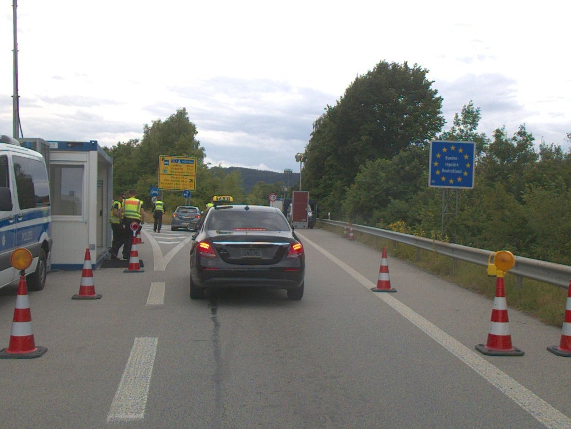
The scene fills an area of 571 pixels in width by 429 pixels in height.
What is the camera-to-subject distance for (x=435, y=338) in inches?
314

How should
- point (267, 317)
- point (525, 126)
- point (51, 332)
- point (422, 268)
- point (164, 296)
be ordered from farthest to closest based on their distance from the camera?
point (525, 126)
point (422, 268)
point (164, 296)
point (267, 317)
point (51, 332)

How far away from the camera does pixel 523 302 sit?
11.1 meters

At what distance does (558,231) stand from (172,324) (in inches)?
370

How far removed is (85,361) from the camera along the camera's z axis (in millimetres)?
6745

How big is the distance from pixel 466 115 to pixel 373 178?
8921mm

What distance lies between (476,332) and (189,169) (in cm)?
5453

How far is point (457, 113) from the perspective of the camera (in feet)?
132

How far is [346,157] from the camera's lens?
51946 mm

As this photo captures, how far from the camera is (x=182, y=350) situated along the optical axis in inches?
281

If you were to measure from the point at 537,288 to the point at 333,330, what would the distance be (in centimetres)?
463

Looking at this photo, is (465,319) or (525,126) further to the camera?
(525,126)

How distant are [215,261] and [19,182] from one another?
301 centimetres

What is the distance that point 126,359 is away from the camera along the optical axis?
6.73m

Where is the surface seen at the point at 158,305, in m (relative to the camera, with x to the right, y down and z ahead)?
(-1.91, 1.30, 10.33)

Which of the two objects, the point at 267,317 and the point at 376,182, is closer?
the point at 267,317

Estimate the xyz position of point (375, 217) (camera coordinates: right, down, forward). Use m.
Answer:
(4.34, 0.11, 32.97)

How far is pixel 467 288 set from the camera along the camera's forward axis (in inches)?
529

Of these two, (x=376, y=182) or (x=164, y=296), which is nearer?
(x=164, y=296)

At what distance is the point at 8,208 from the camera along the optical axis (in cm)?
882

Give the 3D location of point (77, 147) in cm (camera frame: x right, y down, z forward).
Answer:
(-471, -144, 1541)

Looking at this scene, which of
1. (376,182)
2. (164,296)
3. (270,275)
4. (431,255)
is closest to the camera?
(270,275)

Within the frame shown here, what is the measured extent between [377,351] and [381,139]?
154ft
